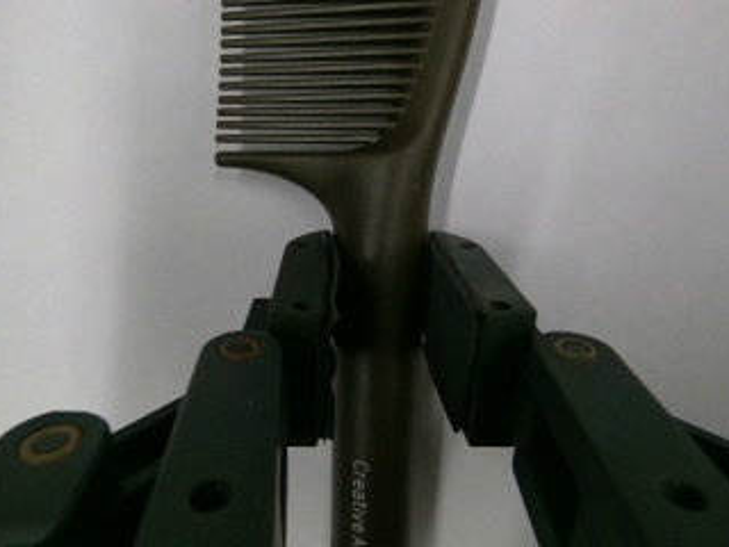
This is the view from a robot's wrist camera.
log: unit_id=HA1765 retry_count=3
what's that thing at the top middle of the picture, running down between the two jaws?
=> that's a dark comb with a long handle.
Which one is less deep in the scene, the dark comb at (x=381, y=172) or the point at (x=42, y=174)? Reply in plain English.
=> Of the point at (x=42, y=174) and the dark comb at (x=381, y=172), the one nearer the lens is the dark comb at (x=381, y=172).
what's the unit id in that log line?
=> the unit id is HA1765.
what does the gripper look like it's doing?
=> it looks like it's gripping a comb by its handle.
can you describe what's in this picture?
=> a black robotic gripper is closed around the handle of a dark brownish comb. the comb's teeth point to the left, and part of some light lettering shows on the handle. behind it all is a plain, pale surface.
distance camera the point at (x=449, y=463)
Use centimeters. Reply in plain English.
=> From where the picture was taken, the point at (x=449, y=463) is about 12.5 centimetres away.
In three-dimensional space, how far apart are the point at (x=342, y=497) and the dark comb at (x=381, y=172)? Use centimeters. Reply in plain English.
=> The point at (x=342, y=497) and the dark comb at (x=381, y=172) sit about 6.6 centimetres from each other.
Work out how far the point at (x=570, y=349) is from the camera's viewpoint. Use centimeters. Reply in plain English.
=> The point at (x=570, y=349) has a depth from the camera of 7.1 centimetres.
